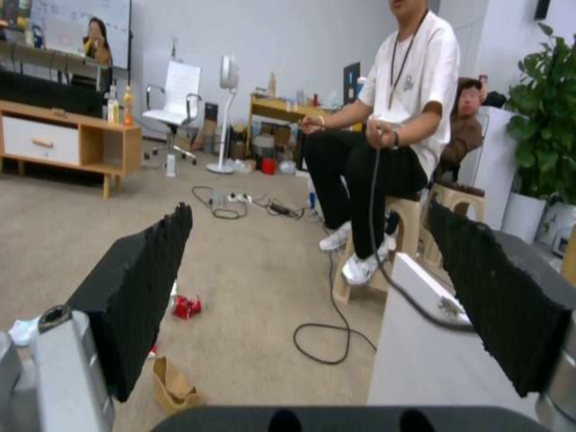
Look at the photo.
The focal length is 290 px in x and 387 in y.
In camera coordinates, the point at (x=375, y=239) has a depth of 124.0 cm.
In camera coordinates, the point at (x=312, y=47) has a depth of 490.7 cm.
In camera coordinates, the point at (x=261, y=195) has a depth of 287.9 cm.
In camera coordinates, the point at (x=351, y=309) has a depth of 137.7 cm.
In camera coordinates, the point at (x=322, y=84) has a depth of 505.0 cm.
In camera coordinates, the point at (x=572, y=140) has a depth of 288.6 cm.
